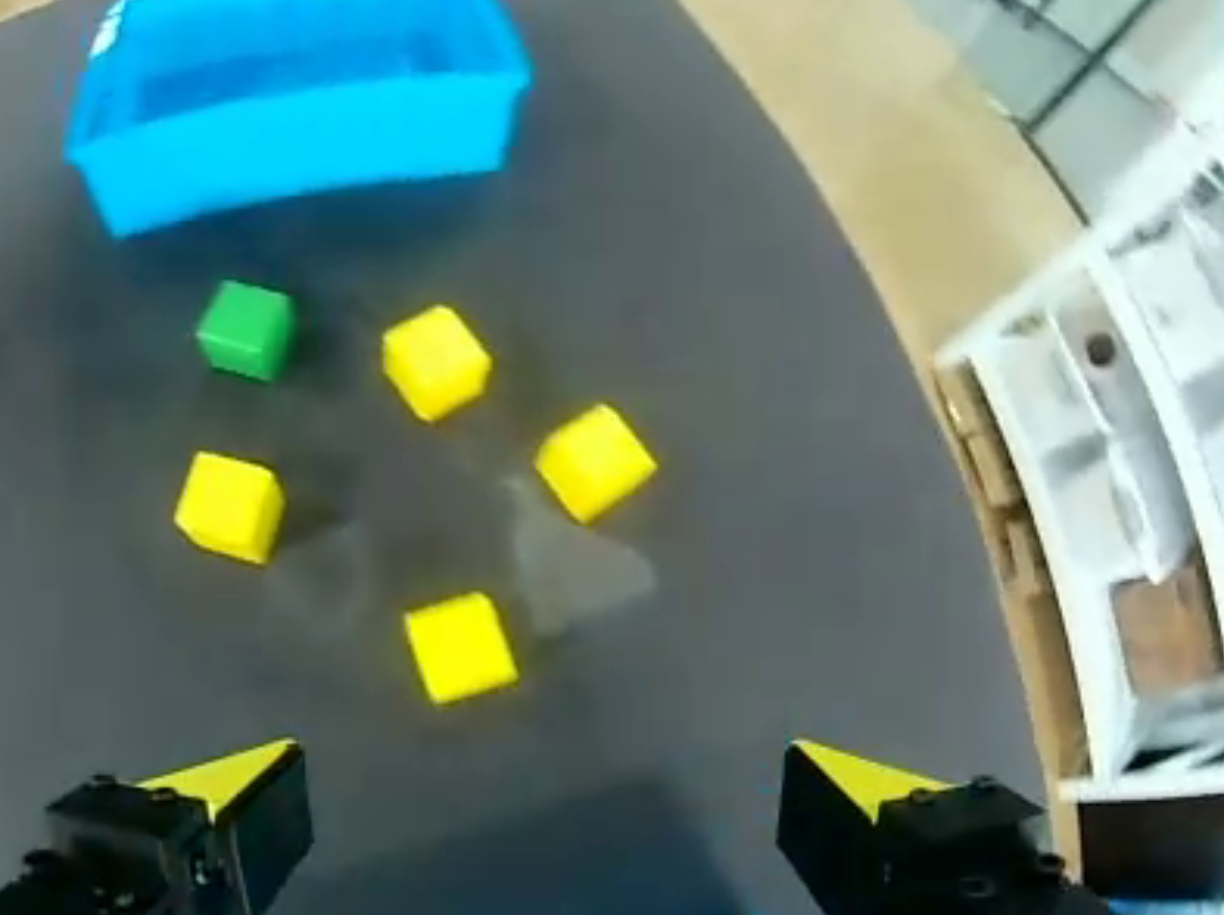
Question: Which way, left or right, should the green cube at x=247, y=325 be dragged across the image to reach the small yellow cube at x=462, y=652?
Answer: right

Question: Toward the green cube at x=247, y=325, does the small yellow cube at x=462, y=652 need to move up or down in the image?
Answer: up

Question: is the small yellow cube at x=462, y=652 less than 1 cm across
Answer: no

